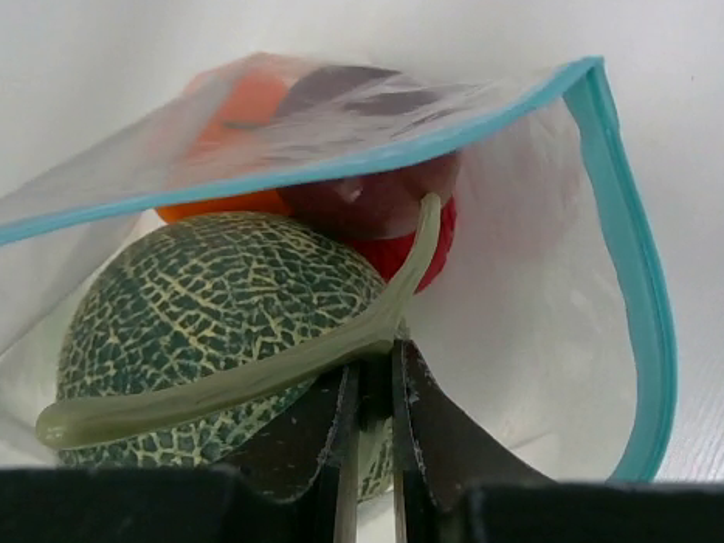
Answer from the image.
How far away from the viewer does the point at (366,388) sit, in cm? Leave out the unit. 11.0
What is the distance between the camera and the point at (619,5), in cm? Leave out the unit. 30.0
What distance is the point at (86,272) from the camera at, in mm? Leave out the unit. 415
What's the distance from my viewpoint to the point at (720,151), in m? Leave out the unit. 0.277
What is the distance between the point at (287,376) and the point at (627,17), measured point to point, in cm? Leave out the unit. 27.2
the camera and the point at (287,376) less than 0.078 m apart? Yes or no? no
